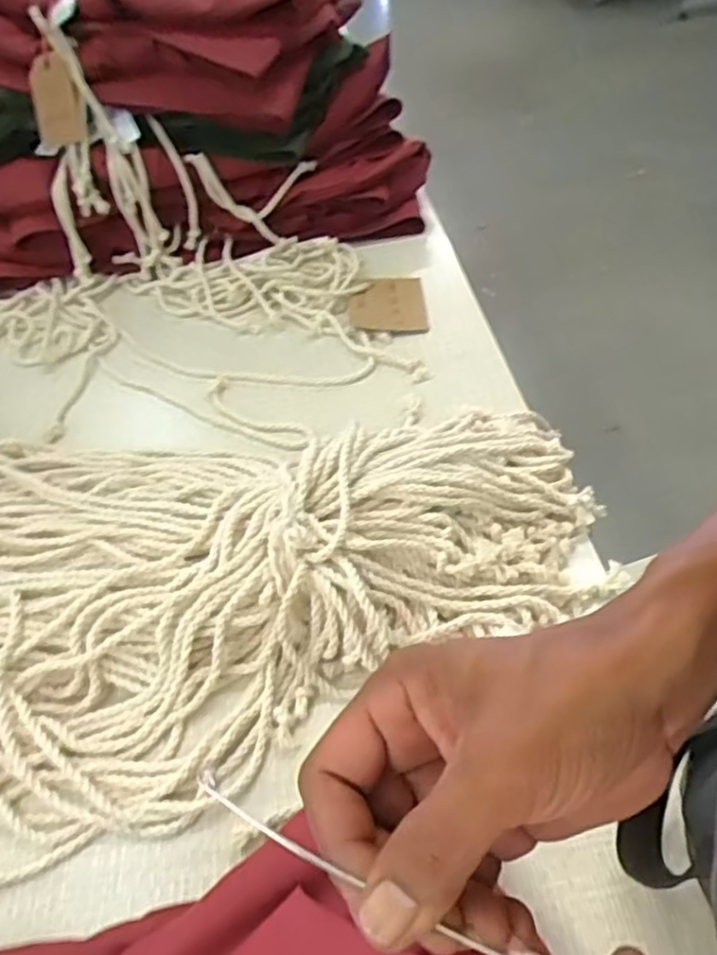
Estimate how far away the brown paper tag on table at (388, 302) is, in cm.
83.8
